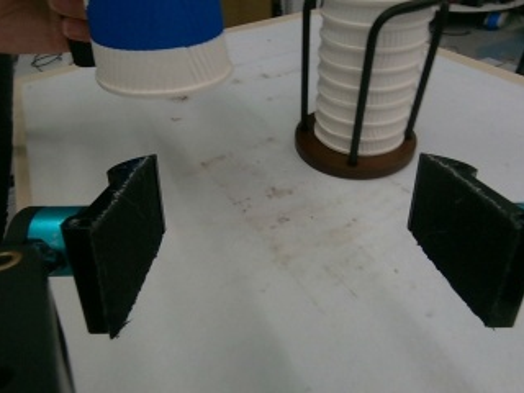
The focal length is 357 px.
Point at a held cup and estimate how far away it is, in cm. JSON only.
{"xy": [159, 40], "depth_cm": 16.6}
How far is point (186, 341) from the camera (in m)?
0.19
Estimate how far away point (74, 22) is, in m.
0.22
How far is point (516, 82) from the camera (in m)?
0.40
